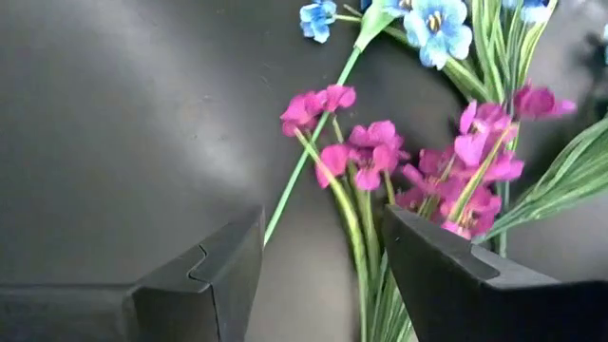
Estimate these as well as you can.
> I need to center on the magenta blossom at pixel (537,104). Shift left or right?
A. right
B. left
A
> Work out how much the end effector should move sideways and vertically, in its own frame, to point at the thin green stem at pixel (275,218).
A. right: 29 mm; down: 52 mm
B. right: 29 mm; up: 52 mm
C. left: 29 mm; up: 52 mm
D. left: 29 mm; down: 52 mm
D
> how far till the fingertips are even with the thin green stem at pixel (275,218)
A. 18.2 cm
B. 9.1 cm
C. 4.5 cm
B
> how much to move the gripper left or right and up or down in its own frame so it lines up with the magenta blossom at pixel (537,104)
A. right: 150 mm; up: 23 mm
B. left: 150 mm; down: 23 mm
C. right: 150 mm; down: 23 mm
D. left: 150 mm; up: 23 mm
A
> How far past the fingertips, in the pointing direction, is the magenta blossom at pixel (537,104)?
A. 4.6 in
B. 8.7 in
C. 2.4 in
A
